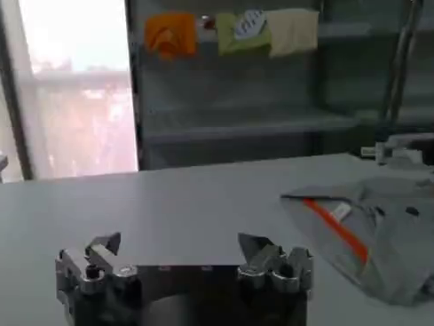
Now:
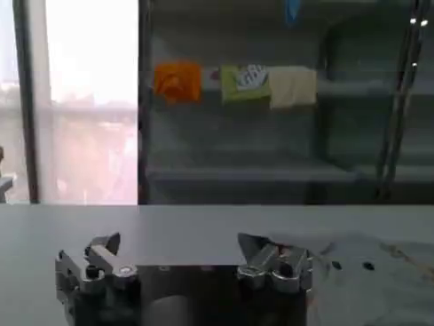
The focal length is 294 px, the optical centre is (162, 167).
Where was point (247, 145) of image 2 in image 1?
[243, 99]
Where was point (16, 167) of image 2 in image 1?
[2, 143]
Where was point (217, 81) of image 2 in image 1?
[213, 31]
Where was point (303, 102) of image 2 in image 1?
[303, 48]
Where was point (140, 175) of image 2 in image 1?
[139, 139]
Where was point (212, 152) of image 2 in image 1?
[208, 110]
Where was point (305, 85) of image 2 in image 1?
[306, 29]
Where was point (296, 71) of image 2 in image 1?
[296, 14]
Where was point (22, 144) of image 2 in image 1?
[6, 119]
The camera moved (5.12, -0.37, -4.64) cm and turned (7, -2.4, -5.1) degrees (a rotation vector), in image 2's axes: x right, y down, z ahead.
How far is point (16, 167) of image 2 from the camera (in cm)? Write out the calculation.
Match in image 1: (2, 143)
Lens distortion: small
With the camera's turn undone = (2, 143) rotated by (-7, 2.4, 5.1) degrees = (19, 166)
Shift in x = 19 - 16 = 3 px, too small to triangulate
Estimated depth ≈ 185.4 cm
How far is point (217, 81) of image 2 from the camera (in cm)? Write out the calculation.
Match in image 1: (213, 31)
Lens distortion: small
With the camera's turn undone = (213, 31) rotated by (-7, 2.4, 5.1) degrees = (233, 77)
Shift in x = 233 - 217 = 16 px
Pixels from centre = 233 - 162 = 71 px
Depth = (focal length × move right - pixels from centre × move ahead) / shift = (294 × 5.12 - 71 × (-4.64)) / 16 = (1505.28 - (-329.44)) / 16 = 1834.72 / 16 = 114.7 cm
